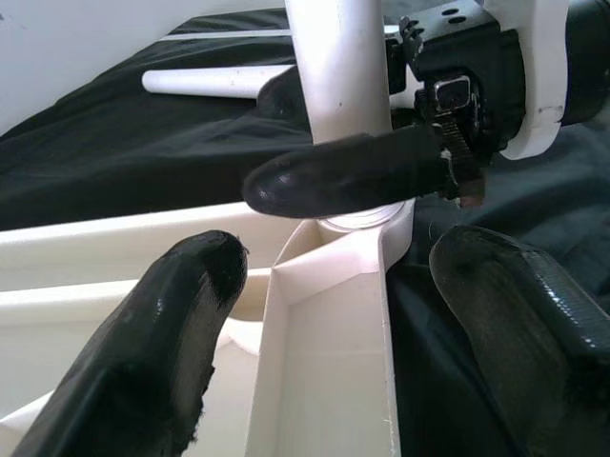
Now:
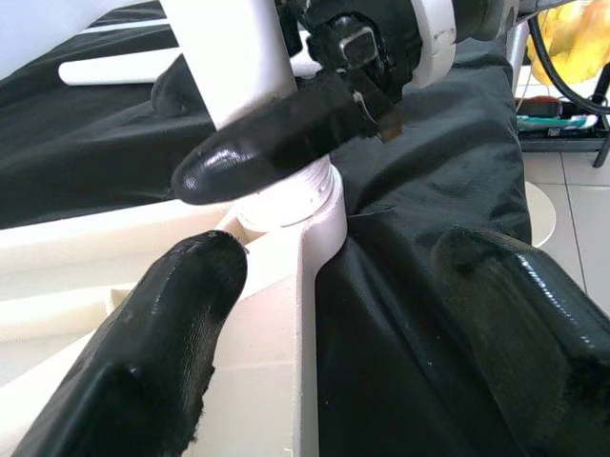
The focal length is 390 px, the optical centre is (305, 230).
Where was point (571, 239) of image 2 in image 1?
out of view
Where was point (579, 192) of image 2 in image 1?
out of view
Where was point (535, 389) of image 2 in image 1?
on the gripper
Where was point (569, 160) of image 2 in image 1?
out of view
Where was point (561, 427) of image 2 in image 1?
on the gripper
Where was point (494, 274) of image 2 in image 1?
on the gripper
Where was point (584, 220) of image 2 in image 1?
out of view
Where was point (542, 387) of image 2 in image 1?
on the gripper
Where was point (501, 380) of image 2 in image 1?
on the gripper
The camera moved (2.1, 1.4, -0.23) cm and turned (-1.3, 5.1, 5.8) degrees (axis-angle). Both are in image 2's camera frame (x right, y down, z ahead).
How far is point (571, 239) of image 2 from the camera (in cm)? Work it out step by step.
Match in image 1: out of view, so can't triangulate
Estimated depth ≈ 81.2 cm
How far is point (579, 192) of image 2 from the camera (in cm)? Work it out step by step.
Match in image 1: out of view, so can't triangulate
Estimated depth ≈ 86.5 cm
